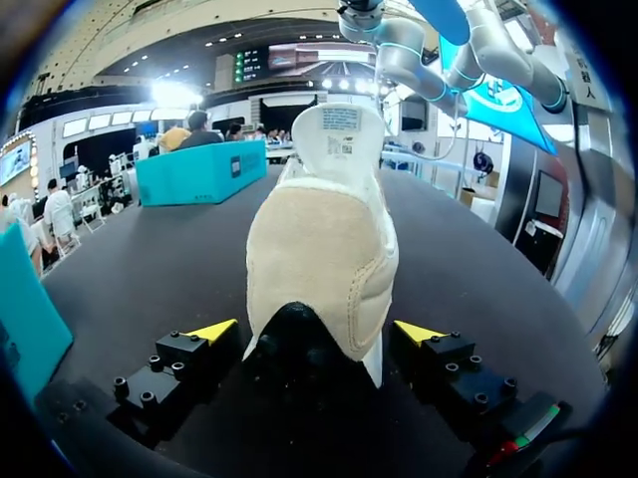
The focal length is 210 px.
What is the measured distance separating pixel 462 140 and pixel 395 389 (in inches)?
175.93

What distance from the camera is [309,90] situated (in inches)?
204.01

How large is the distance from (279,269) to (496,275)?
0.302 m

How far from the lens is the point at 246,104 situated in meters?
5.316

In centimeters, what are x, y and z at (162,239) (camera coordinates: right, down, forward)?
(-26.0, -0.8, 28.8)

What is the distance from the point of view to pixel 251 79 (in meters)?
4.816

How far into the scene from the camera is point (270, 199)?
2.83 inches

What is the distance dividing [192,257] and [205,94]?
7.578m

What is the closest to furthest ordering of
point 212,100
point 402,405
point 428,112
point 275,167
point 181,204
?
1. point 402,405
2. point 181,204
3. point 275,167
4. point 428,112
5. point 212,100

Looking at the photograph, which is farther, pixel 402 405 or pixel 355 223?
pixel 402 405

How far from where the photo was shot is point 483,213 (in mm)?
1489

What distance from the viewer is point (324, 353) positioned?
0.077m

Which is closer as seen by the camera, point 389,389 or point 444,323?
point 389,389

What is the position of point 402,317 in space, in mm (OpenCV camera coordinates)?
(76, 65, 169)

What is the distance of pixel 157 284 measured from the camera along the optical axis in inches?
7.54

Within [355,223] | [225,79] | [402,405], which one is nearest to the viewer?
[355,223]

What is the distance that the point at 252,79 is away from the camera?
4.818 metres

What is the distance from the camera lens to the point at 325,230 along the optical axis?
70 mm

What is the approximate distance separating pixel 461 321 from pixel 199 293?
26.0 cm

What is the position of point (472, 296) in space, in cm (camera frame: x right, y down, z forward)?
(17.4, 5.8, 18.4)

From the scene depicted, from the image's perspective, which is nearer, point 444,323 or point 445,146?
point 444,323

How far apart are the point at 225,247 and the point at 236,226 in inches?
2.72

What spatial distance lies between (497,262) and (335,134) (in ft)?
1.007
